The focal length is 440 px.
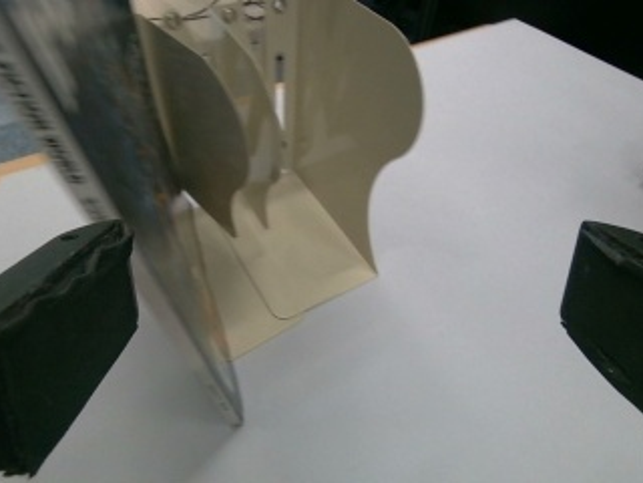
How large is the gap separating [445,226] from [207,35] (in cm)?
23.1

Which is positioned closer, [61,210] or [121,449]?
[121,449]

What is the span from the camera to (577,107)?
0.51 metres

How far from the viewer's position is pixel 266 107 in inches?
12.75

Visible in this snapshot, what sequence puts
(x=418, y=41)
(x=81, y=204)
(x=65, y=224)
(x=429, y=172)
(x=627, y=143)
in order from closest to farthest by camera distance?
(x=81, y=204)
(x=65, y=224)
(x=429, y=172)
(x=627, y=143)
(x=418, y=41)

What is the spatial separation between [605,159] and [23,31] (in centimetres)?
50.5

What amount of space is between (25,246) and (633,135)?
1.967 feet

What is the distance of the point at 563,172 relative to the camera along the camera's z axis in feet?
1.40

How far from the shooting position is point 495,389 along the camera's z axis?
0.28 m

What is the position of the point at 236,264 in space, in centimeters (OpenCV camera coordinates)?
(-6.4, 1.8, 33.0)

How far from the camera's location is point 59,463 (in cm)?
23.7

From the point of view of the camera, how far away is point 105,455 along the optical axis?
24.1 cm

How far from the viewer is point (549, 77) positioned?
1.806 ft

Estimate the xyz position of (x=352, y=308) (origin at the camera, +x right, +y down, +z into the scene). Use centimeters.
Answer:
(2.2, 4.8, 31.0)

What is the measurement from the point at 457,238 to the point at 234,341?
0.642 ft

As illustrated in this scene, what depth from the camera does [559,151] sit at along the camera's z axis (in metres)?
0.45

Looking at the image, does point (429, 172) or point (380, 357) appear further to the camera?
point (429, 172)

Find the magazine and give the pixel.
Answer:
(111, 182)
